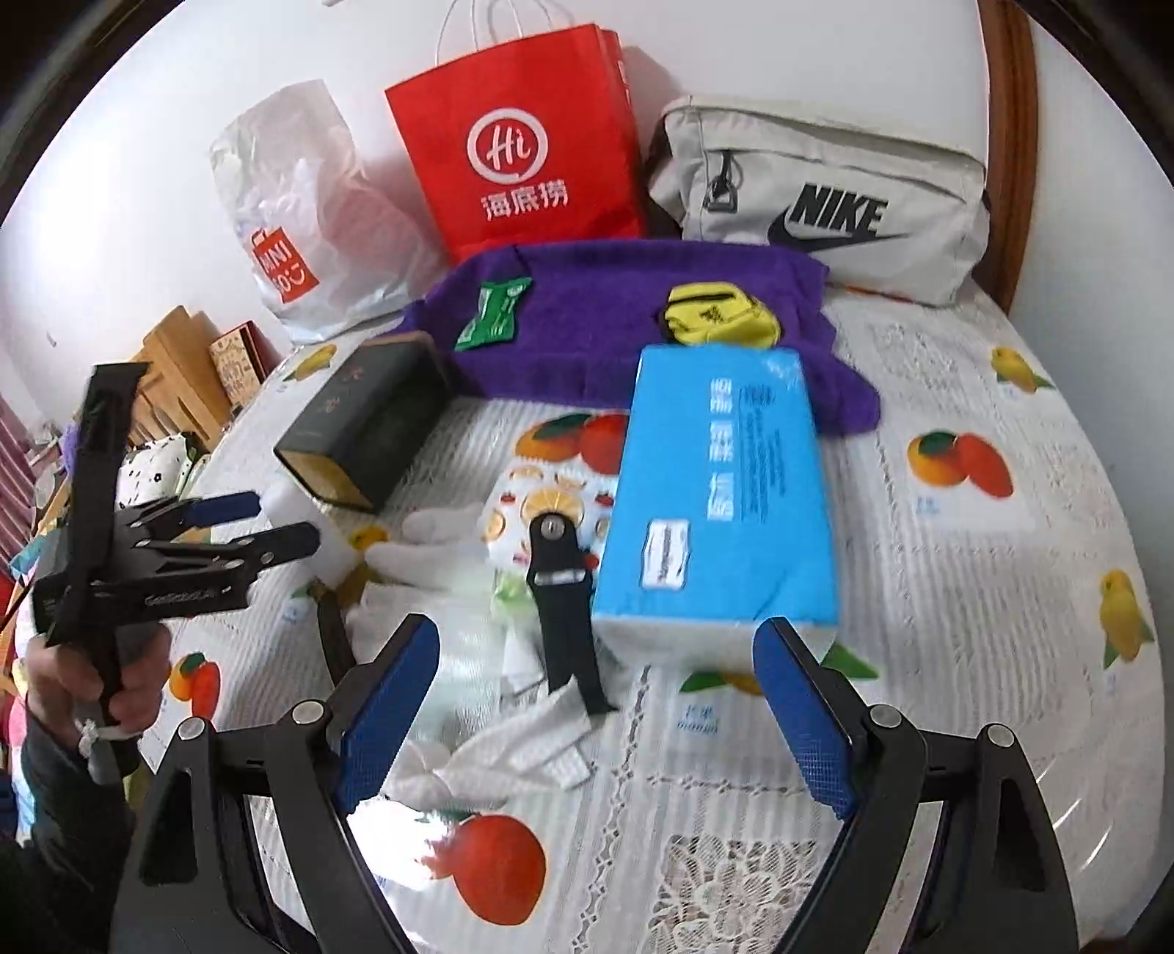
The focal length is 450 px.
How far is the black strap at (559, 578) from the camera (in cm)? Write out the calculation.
Physical size ≈ 8.5 cm
Edge pixels: (546, 512), (584, 702)
Size in the image = √((584 - 546)² + (702 - 512)²) = 194 px
Distance = focal length × physical size / size in the image = 450 × 8.5 / 194 = 19.7 cm
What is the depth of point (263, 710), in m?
0.20
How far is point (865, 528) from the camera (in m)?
0.21
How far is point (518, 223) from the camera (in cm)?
41.6
